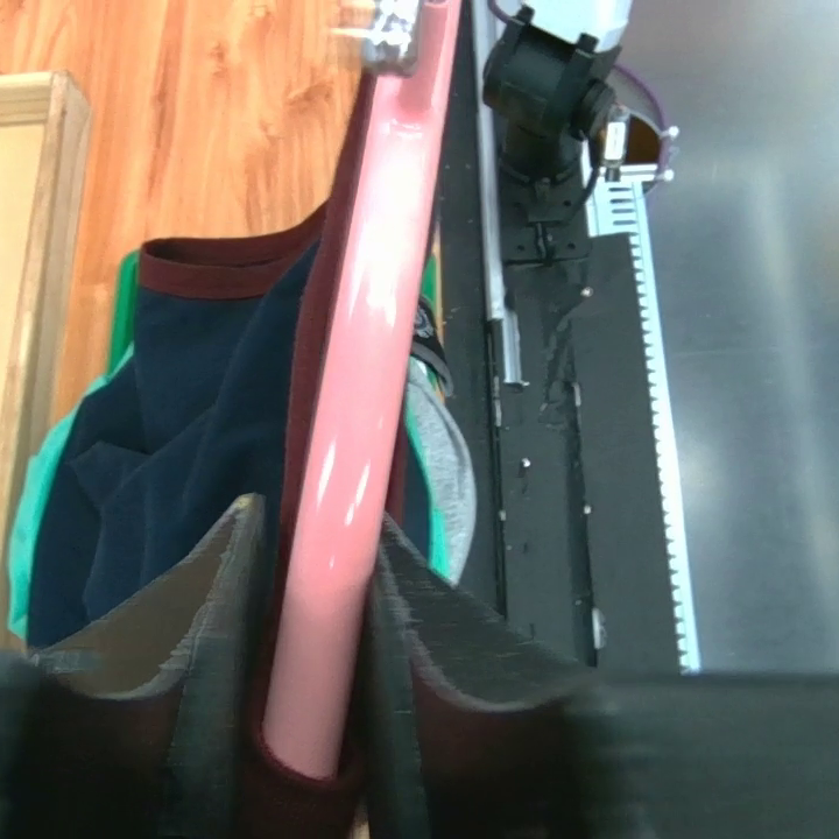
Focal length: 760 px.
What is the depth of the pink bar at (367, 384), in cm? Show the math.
True size ≈ 1.3 cm
Opposite edges: (322, 377), (403, 391)
Apparent size = √((403 − 322)² + (391 − 377)²) = 82 px
Distance from the camera = focal length × true size / apparent size = 760 × 1.3 / 82 = 12.0 cm
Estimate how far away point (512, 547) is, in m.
0.559
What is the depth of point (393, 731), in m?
0.088
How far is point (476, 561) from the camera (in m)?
0.568
